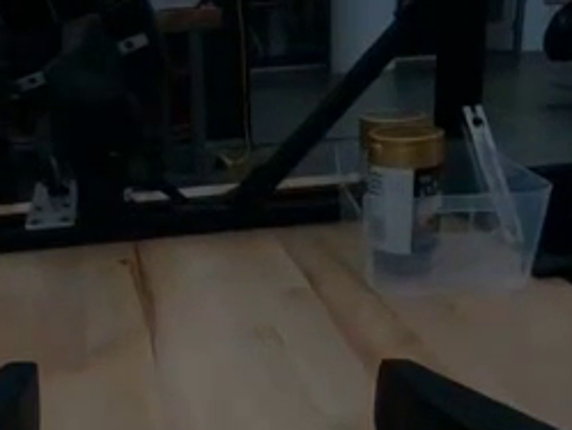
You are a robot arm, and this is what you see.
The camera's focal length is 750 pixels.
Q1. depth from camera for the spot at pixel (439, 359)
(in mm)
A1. Its depth is about 501 millimeters.

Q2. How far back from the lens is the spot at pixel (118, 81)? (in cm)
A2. The spot at pixel (118, 81) sits about 57.4 centimeters away.

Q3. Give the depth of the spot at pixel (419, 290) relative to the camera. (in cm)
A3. It's roughly 61.0 centimeters from the lens.

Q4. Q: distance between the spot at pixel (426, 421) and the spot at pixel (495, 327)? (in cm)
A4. Estimated: 47.1 centimeters.

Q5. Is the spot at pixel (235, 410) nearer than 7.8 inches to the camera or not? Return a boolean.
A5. false

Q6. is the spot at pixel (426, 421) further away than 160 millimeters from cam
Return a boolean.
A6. false

